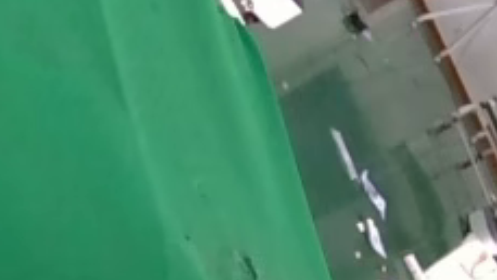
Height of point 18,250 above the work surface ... 0 millimetres
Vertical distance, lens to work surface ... 231 millimetres
